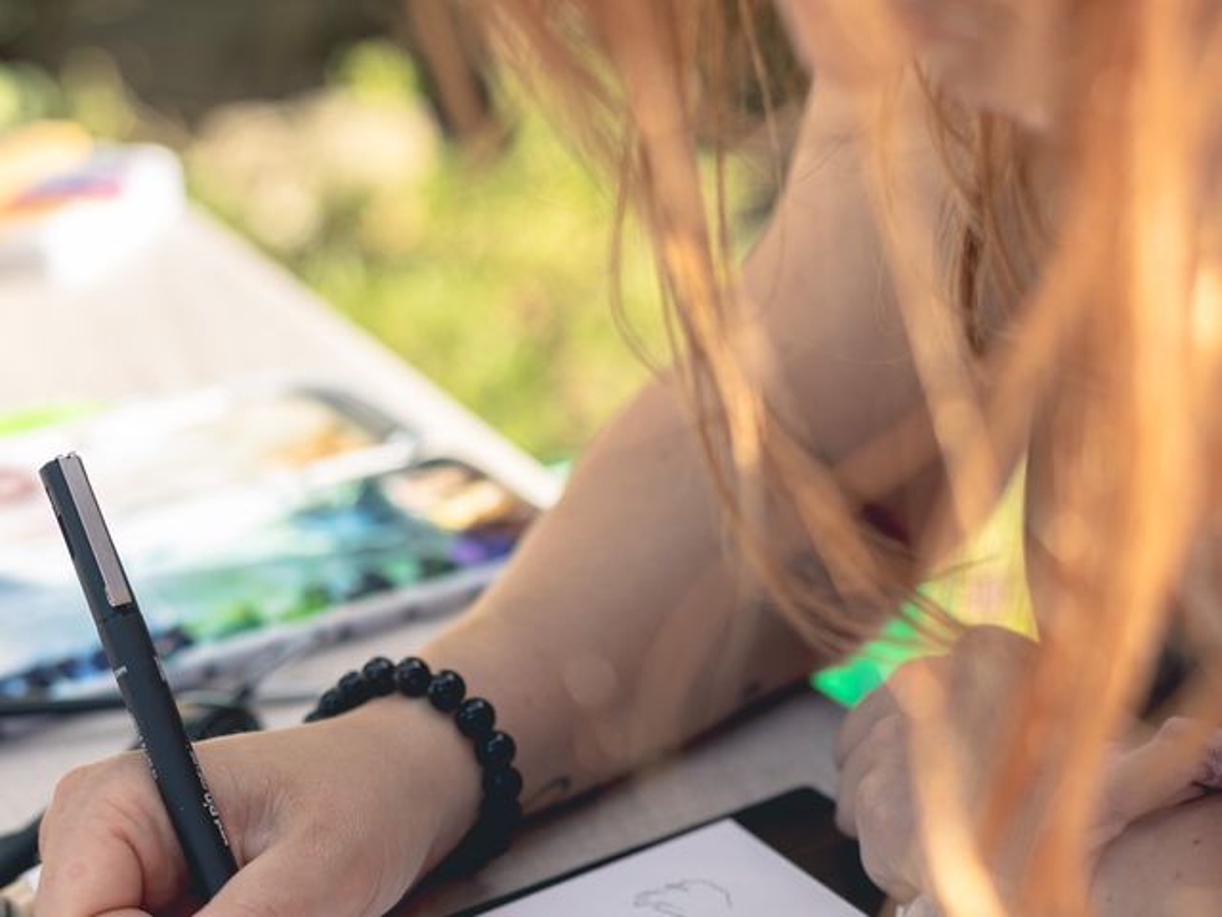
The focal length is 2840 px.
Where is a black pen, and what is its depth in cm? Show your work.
Location: (138, 677)
Opposite edges: (58, 459), (218, 891)
Size in the image = sqrt((218 - 58)^2 + (891 - 459)^2) = 461 px
Actual size: about 9.9 cm
Distance = focal length * actual size / size in the image = 2840 * 9.9 / 461 = 61.0 cm
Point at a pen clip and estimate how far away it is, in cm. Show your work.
Location: (96, 532)
Opposite edges: (67, 455), (123, 604)
Size in the image = sqrt((123 - 67)^2 + (604 - 455)^2) = 159 px
Actual size: about 3.4 cm
Distance = focal length * actual size / size in the image = 2840 * 3.4 / 159 = 60.7 cm
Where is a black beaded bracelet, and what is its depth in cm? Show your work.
Location: (468, 726)
Opposite edges: (375, 658), (514, 828)
Size in the image = sqrt((514 - 375)^2 + (828 - 658)^2) = 220 px
Actual size: about 5.2 cm
Distance = focal length * actual size / size in the image = 2840 * 5.2 / 220 = 67.1 cm
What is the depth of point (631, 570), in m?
0.712
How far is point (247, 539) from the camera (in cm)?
82.4
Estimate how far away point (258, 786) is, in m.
0.621
